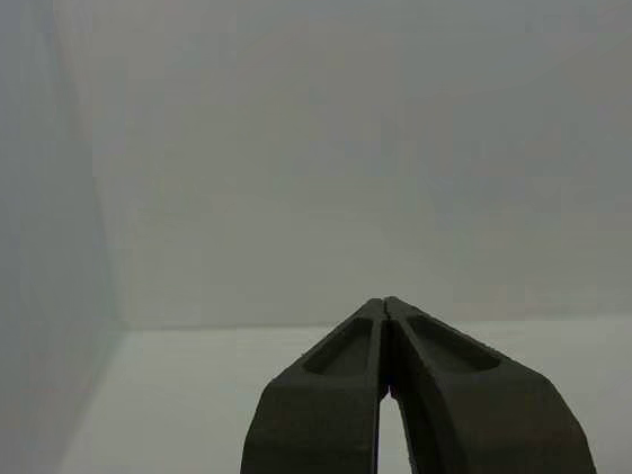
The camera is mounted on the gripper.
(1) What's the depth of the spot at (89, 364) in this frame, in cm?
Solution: 61.4 cm.
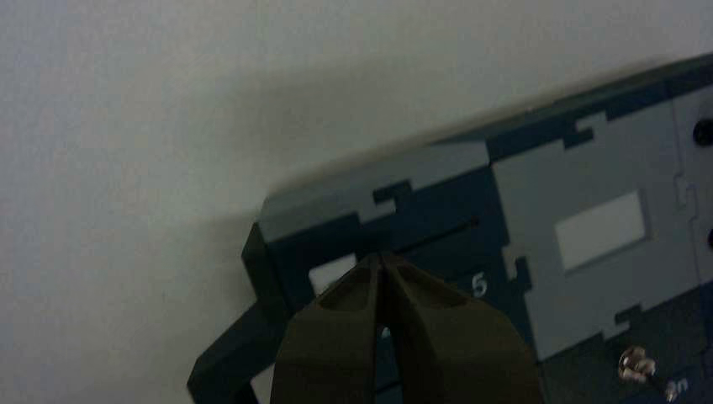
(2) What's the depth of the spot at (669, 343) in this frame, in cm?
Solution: 19.0 cm.
